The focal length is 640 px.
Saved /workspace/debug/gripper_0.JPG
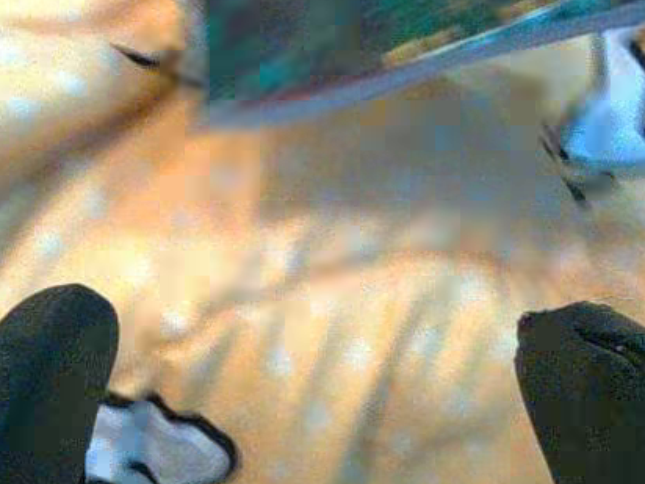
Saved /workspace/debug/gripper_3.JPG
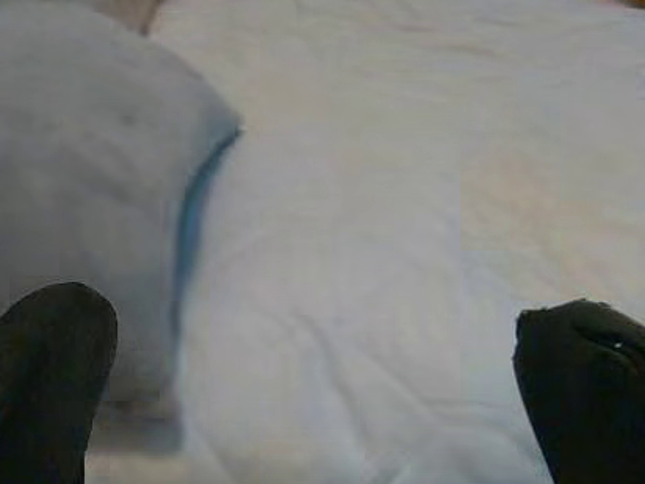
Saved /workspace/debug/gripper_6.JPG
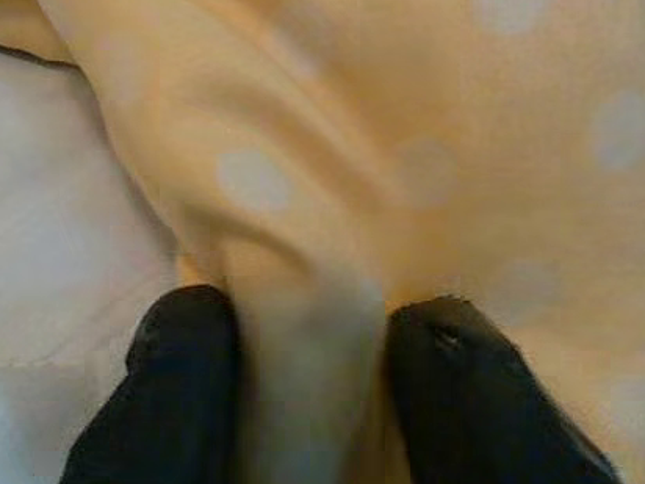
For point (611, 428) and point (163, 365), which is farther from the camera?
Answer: point (611, 428)
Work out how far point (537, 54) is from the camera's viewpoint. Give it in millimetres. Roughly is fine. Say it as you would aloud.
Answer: eighty-seven millimetres
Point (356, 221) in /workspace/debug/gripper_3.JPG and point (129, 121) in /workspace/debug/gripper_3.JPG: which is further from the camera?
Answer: point (356, 221) in /workspace/debug/gripper_3.JPG
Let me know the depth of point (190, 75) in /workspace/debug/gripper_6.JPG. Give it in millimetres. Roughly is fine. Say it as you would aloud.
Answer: eighty-six millimetres
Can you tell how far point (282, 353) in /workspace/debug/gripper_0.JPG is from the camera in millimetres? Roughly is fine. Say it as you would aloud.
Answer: two hundred thirty-four millimetres
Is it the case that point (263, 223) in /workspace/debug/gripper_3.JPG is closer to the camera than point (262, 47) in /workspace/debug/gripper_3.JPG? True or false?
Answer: true
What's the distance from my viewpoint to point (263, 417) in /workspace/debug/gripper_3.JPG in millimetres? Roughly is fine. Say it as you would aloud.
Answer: three hundred eighty-seven millimetres
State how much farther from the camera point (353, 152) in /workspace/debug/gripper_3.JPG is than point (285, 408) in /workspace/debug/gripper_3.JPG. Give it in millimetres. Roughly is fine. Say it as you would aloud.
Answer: two hundred twenty-five millimetres
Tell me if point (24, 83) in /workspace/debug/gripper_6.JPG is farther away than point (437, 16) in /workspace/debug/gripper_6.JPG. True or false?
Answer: true
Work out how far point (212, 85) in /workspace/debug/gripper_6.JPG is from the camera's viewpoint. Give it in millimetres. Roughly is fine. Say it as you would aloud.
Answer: eighty-six millimetres
